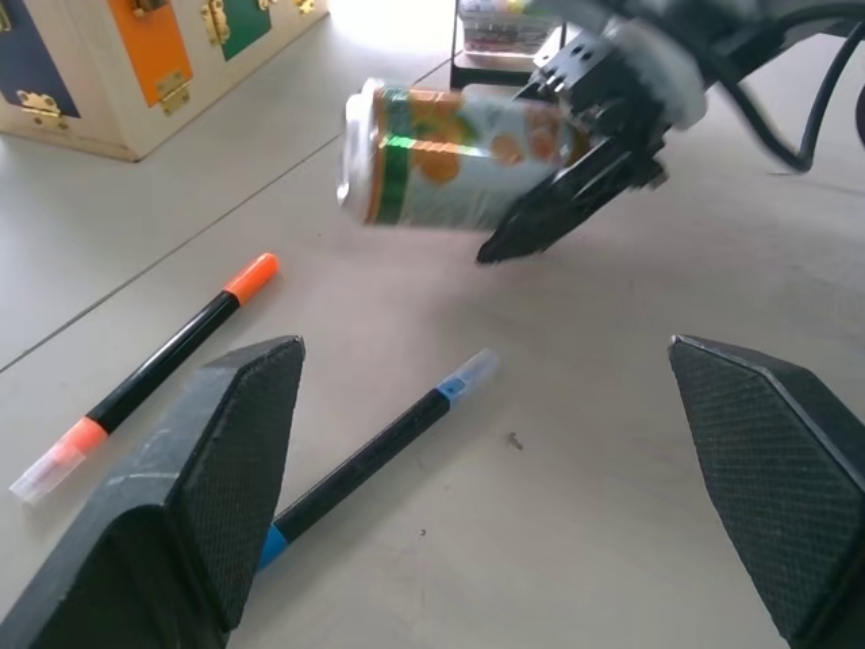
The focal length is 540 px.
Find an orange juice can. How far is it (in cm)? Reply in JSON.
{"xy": [434, 158], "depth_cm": 21.9}
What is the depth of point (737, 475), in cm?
8.0
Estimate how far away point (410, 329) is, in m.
0.25
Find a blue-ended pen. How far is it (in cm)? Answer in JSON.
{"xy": [311, 507], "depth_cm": 18.2}
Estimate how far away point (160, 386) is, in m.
0.22
